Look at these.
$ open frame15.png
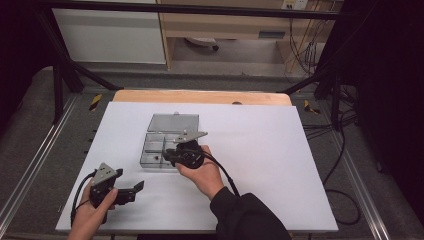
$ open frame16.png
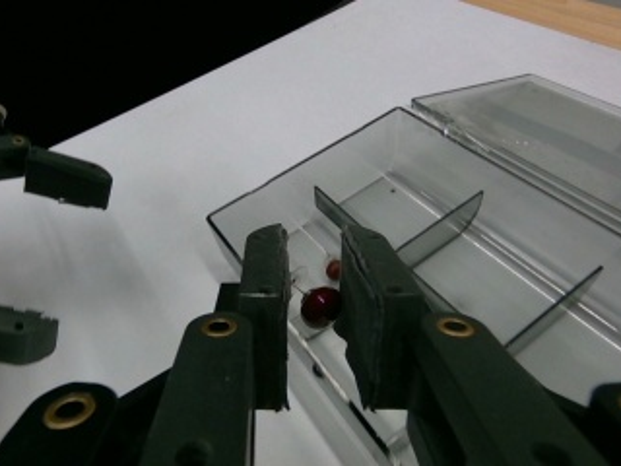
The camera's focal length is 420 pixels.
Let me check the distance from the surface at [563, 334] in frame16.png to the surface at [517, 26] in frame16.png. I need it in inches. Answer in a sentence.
The actual distance between the surface at [563, 334] in frame16.png and the surface at [517, 26] in frame16.png is close to 11 inches.

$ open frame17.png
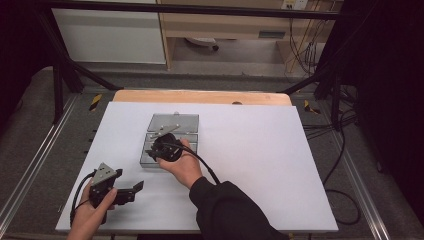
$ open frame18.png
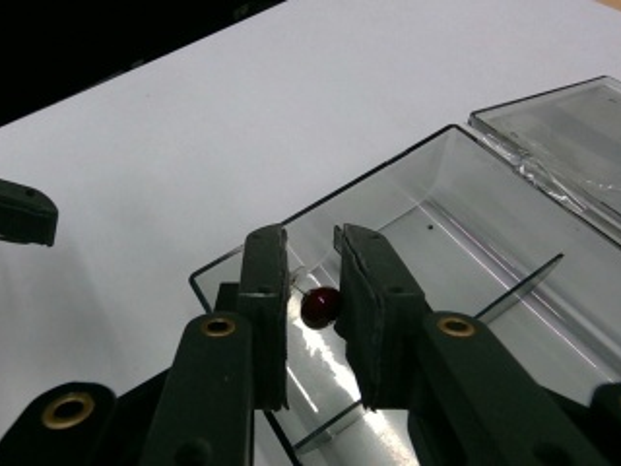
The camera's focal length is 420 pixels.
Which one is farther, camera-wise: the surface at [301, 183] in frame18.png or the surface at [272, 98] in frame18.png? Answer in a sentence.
When the surface at [301, 183] in frame18.png and the surface at [272, 98] in frame18.png are compared by camera distance, the farther is the surface at [272, 98] in frame18.png.

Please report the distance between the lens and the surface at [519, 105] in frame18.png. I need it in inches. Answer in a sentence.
From where the picture was taken, the surface at [519, 105] in frame18.png is about 8 inches away.

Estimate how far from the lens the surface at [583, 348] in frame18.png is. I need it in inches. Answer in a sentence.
The depth at the surface at [583, 348] in frame18.png is 6 inches.

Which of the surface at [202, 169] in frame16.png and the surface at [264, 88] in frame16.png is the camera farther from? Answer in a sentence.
Depth comparison of the surface at [202, 169] in frame16.png and the surface at [264, 88] in frame16.png: the farther is the surface at [264, 88] in frame16.png.

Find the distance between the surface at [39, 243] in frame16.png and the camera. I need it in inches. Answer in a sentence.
The estimated depth of the surface at [39, 243] in frame16.png from the camera is 10 inches.

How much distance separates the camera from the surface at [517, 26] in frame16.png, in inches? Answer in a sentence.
The surface at [517, 26] in frame16.png sits 14 inches from the camera.

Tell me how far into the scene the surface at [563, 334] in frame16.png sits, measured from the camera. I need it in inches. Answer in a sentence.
The z-distance from the camera to the surface at [563, 334] in frame16.png is 7 inches.

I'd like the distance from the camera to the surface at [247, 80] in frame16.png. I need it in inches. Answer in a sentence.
The depth at the surface at [247, 80] in frame16.png is 14 inches.

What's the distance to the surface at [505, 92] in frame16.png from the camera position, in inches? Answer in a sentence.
The range from the camera to the surface at [505, 92] in frame16.png is 11 inches.

